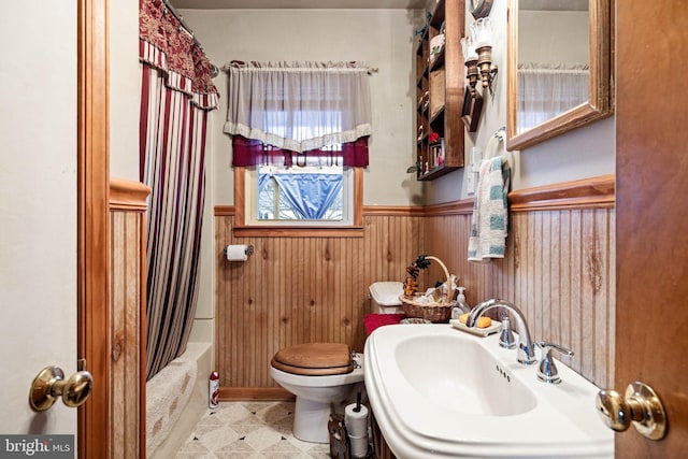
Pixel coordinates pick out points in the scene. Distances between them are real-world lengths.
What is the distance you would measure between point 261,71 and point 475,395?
7.15 ft

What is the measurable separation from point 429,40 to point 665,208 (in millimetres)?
1854

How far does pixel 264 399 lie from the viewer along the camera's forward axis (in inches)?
90.1

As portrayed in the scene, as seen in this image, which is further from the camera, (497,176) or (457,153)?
(457,153)

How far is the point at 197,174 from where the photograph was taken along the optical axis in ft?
6.67

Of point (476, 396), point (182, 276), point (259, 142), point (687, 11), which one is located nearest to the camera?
point (687, 11)

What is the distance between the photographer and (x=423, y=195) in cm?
240

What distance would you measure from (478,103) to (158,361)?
6.27ft

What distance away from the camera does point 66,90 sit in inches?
23.5

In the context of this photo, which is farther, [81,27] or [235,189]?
[235,189]

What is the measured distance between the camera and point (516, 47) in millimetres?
1112

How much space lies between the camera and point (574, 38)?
2.84 feet

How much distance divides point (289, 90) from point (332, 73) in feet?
1.01

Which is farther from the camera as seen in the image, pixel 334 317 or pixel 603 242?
pixel 334 317

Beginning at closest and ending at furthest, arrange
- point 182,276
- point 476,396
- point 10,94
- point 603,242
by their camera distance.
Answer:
point 10,94, point 603,242, point 476,396, point 182,276

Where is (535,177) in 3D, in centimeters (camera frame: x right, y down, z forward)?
(58, -16, 104)

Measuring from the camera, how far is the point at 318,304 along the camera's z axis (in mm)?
2336

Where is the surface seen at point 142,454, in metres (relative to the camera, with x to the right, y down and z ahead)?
(-0.58, 0.65, 0.99)

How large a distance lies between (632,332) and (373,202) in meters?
1.96

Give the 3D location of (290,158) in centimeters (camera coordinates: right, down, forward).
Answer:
(-36, -47, 230)

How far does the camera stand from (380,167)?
237 centimetres

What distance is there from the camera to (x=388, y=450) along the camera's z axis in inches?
41.7

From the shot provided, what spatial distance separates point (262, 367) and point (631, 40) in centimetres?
239
